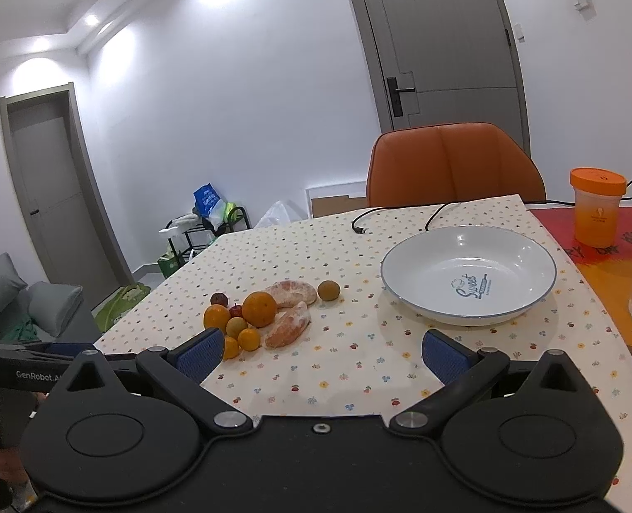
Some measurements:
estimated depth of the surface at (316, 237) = 58 centimeters
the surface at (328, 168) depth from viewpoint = 180 centimeters
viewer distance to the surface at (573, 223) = 40 centimeters
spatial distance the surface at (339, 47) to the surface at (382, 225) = 143 centimeters
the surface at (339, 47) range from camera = 145 centimeters
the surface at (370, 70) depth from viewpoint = 146 centimeters
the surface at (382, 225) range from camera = 56 centimeters
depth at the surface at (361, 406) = 23 centimeters
